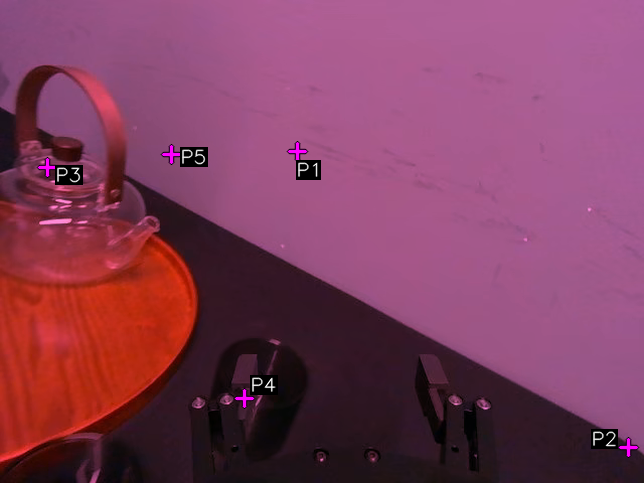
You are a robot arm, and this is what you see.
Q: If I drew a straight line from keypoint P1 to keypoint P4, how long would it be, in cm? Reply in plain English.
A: My estimate is 41 centimetres.
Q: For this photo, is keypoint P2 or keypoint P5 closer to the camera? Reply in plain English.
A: I'd say keypoint P2.
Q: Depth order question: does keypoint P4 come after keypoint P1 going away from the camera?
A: no
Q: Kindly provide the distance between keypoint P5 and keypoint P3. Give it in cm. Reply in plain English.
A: ~25 centimetres
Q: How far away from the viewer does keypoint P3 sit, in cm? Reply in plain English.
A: 36 centimetres.
